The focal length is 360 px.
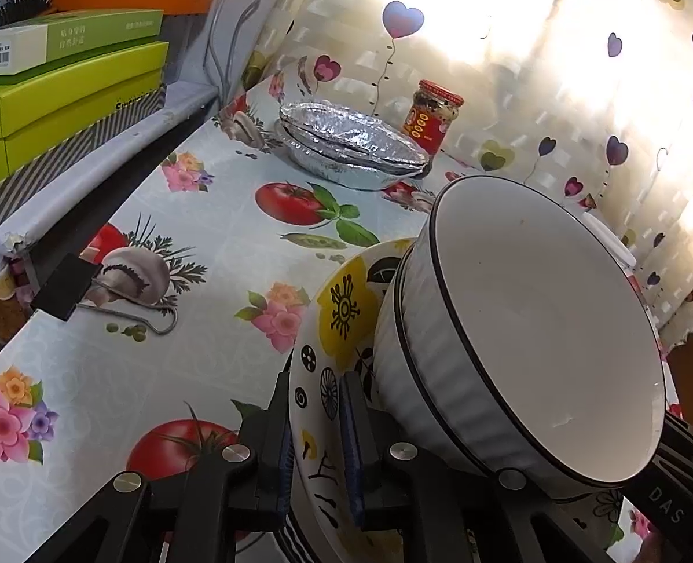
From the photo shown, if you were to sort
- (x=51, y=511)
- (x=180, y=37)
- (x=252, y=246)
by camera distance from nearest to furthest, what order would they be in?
(x=51, y=511), (x=252, y=246), (x=180, y=37)

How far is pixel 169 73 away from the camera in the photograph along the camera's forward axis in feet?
1.620

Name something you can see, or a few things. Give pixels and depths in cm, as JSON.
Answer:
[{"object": "binder clip", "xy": [69, 287], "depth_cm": 17.6}, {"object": "red-labelled jar", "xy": [433, 116], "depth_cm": 42.3}]

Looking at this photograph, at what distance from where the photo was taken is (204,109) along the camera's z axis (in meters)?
0.523

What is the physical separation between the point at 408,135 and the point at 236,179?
251 mm

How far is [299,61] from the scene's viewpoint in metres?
0.509

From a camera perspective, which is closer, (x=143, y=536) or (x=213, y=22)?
(x=143, y=536)

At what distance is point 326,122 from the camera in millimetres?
450

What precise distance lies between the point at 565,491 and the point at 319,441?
0.074 metres

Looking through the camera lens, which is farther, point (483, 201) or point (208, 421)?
point (208, 421)

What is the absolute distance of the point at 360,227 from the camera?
1.101 ft

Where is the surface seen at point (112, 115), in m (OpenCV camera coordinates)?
(-0.250, -0.185, 0.295)

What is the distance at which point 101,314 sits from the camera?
17.5 centimetres

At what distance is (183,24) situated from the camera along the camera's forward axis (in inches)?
17.83

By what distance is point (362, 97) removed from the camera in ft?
1.845

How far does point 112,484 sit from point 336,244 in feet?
0.857

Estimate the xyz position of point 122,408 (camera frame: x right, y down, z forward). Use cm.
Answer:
(-11.2, 6.4, 14.5)

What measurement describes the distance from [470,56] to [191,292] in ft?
1.857
